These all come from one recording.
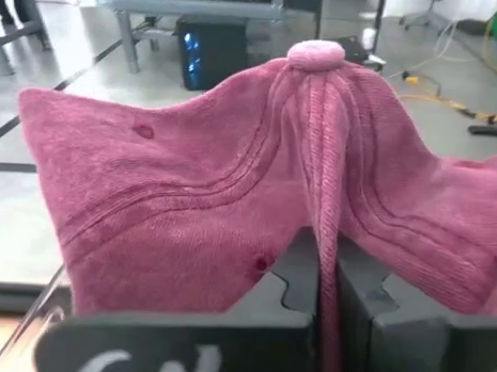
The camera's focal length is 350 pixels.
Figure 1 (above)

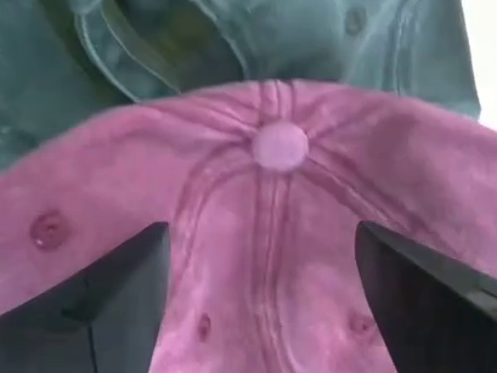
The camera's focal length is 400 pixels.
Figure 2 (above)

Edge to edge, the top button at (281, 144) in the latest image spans 16 mm.
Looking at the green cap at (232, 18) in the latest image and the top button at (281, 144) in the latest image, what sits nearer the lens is the top button.
